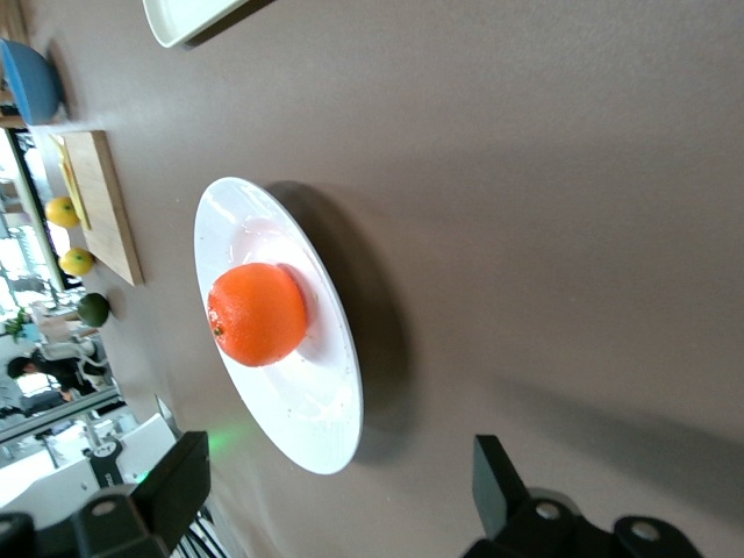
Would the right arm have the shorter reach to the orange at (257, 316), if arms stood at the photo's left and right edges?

no

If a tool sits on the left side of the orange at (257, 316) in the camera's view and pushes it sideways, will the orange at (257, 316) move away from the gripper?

no

